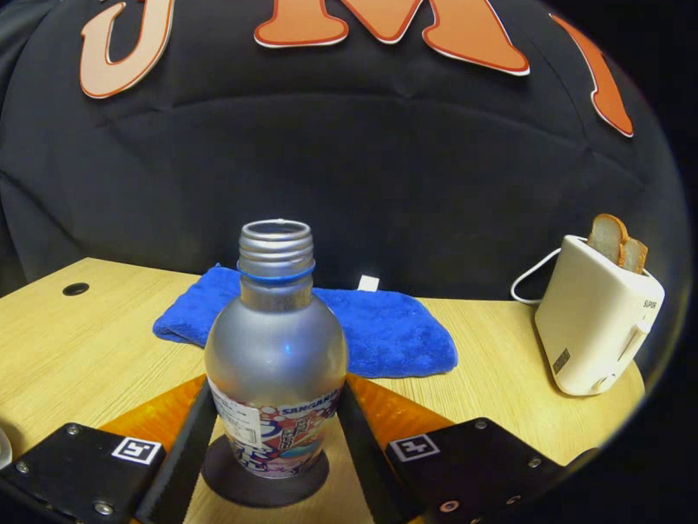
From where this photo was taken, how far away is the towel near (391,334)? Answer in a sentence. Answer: The towel near (391,334) sits about 29 cm away.
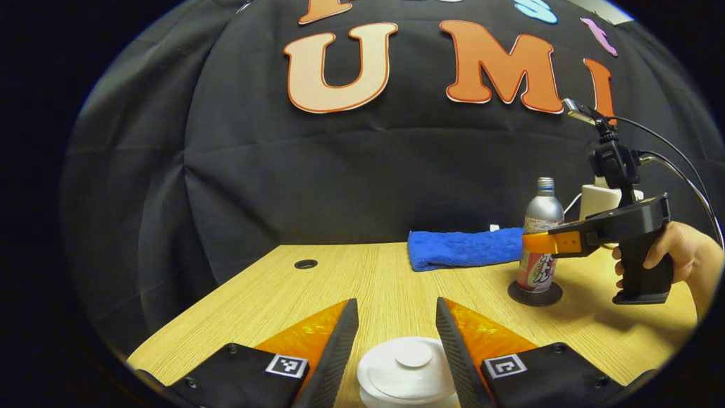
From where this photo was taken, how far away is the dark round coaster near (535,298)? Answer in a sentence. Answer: The dark round coaster near (535,298) sits about 23 cm away.
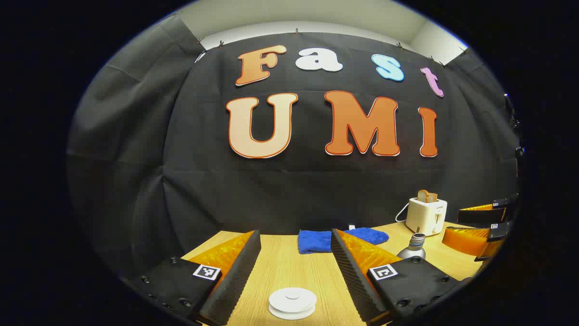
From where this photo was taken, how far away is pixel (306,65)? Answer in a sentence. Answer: Pixel (306,65) sits about 62 cm away.
